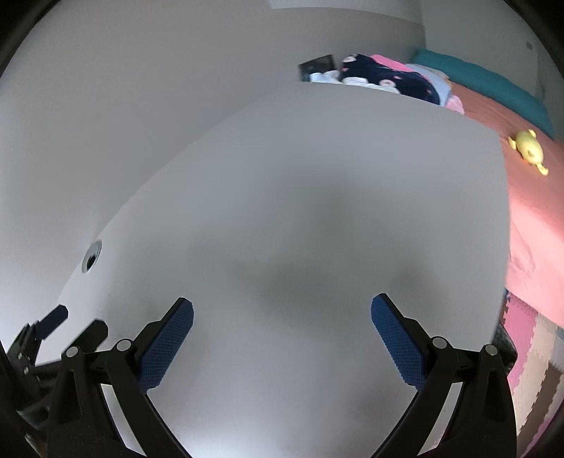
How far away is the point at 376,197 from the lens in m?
0.191

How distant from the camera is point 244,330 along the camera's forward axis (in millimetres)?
154

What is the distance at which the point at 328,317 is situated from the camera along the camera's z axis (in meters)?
0.144

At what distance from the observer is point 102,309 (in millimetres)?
198

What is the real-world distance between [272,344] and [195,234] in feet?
0.468

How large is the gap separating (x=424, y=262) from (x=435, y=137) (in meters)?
0.199

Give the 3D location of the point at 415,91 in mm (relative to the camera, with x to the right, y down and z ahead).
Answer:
(348, -379, 382)

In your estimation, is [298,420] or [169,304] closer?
[298,420]

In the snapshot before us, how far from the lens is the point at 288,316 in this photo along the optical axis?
152mm

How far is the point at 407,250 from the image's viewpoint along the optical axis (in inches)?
6.08

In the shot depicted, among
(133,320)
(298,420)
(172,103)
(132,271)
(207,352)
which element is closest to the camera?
(298,420)

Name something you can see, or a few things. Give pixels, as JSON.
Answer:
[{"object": "yellow toy", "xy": [528, 150]}, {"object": "teal cushion", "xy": [493, 84]}, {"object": "pink bed", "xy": [536, 197]}]

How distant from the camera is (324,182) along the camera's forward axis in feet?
0.712

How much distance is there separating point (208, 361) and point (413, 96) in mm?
651

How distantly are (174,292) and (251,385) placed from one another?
0.377ft

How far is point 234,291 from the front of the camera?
174 millimetres

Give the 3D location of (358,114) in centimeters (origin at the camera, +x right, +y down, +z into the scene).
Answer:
(12.0, -19.4, 28.4)
